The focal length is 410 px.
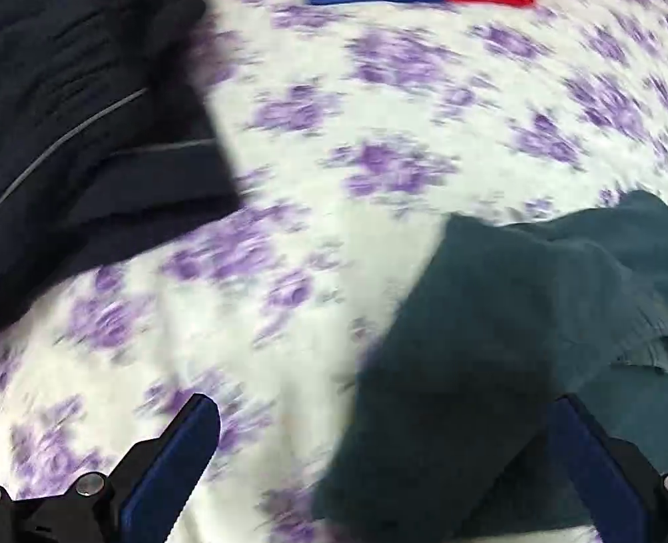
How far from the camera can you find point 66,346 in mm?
177

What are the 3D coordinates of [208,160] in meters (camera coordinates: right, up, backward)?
(-0.068, 0.059, -0.207)

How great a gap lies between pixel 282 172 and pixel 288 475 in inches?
6.19

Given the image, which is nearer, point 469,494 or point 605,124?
point 469,494

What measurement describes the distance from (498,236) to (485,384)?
66mm

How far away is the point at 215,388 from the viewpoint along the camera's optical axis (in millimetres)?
185

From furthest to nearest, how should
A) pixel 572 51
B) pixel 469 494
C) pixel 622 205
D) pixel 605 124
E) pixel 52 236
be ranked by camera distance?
pixel 572 51 > pixel 605 124 > pixel 622 205 > pixel 52 236 > pixel 469 494

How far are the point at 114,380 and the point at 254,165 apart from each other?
0.14 m

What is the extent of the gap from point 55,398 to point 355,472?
0.500ft

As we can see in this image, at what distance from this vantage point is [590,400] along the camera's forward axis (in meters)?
0.16

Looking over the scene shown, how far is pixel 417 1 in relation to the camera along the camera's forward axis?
0.925ft

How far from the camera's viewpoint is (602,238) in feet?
0.59

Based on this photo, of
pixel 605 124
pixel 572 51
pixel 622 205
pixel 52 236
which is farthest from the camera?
pixel 572 51

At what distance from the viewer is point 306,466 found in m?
0.17

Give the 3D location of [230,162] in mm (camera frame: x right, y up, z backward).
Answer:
(-62, 63, -230)

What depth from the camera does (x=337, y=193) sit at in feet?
0.71

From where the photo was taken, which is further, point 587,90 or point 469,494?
point 587,90

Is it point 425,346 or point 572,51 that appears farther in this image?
point 572,51

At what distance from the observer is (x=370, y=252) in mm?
205

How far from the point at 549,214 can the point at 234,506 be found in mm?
223

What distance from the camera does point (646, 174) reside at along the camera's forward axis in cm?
21.4

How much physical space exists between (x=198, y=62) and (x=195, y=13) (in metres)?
0.05

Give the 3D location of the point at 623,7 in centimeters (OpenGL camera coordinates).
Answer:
(30.1, 29.6, -29.4)
